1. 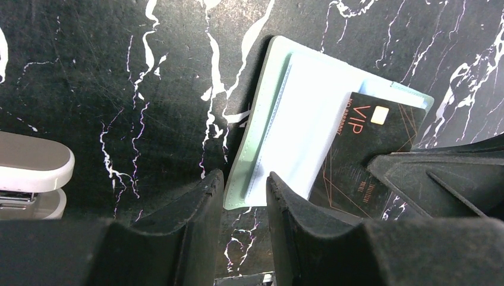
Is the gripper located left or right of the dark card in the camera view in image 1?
left

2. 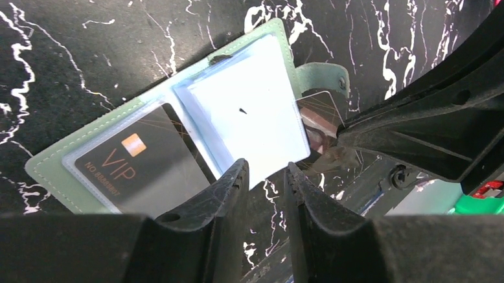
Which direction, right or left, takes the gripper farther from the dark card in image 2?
right

